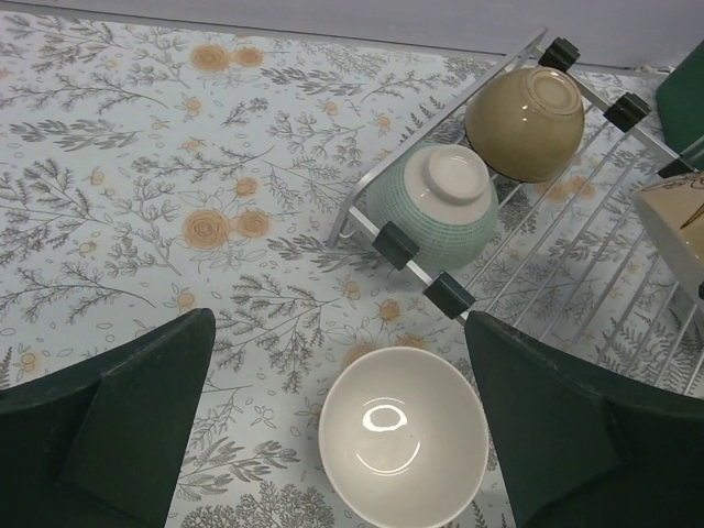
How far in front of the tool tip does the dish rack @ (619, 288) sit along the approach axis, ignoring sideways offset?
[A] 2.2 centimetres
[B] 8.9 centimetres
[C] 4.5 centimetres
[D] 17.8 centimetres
[D] 17.8 centimetres
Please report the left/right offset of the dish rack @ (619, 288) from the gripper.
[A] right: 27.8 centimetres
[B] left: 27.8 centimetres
[A] right: 27.8 centimetres
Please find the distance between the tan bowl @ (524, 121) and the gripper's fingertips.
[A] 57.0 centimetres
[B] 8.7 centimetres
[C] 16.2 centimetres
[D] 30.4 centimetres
[D] 30.4 centimetres
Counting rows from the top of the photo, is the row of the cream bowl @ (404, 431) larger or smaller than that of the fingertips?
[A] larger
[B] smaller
[A] larger
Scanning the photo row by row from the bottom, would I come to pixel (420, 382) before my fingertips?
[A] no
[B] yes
[B] yes
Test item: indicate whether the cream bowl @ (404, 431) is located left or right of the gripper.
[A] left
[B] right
[B] right
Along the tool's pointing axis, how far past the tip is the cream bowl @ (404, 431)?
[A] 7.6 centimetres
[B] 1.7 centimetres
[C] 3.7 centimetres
[C] 3.7 centimetres
